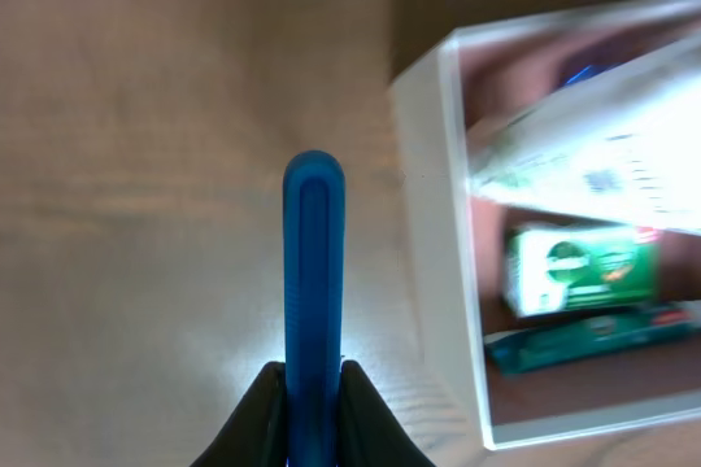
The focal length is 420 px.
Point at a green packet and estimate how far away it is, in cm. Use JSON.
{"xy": [580, 267], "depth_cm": 25.5}
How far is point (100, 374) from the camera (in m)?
0.278
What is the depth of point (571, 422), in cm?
20.7
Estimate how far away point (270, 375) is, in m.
0.084
